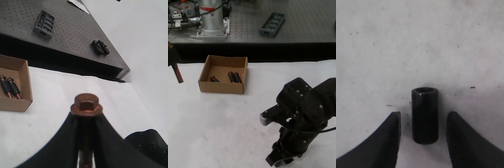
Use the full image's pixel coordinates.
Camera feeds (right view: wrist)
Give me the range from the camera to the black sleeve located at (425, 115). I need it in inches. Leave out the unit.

4

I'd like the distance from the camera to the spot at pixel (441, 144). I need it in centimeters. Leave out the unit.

13

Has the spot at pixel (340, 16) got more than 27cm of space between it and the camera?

Nope.

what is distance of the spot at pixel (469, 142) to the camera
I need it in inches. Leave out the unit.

3

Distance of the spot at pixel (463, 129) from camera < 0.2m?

Yep.

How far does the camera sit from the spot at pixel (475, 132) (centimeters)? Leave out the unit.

9

